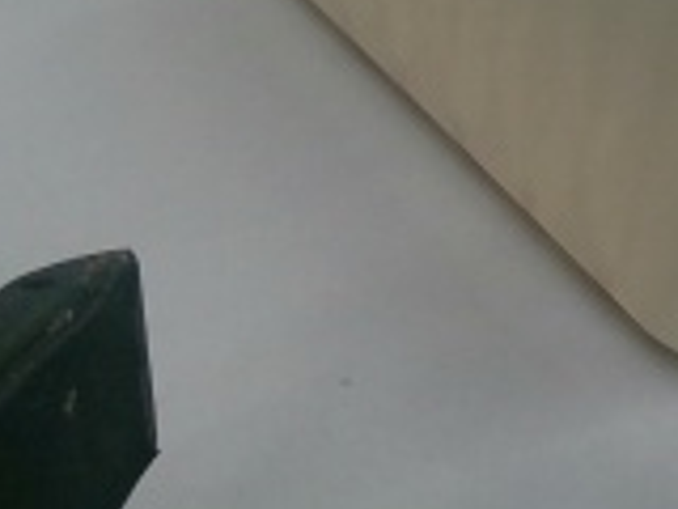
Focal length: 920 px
Q: Q: distance between the cream tray seen at [578, 31] and the point at [519, 383] (centimetres)?
A: 9.3 centimetres
Q: what is distance of the cream tray seen at [578, 31] to the camera
Measure in centimetres.
A: 22.3 centimetres
Q: What is the distance between the camera and the point at [506, 498] (centimetres)?
A: 22.2 centimetres
Q: The point at [603, 273] from the point at [506, 498], distance (centimetres)?
A: 7.5 centimetres
Q: What's the as-the-crow-flies distance from the point at [629, 44] to the point at [620, 163] (centimetres)?
A: 3.5 centimetres
Q: Kindly provide the distance between the point at [527, 6] and the point at [417, 69]. Measure in centimetres.
A: 7.1 centimetres
Q: whether the point at [603, 273] is farther from the viewer than the point at [629, 44]
A: Yes
Q: closer one? the point at [417, 69] / the point at [519, 383]
A: The point at [519, 383]
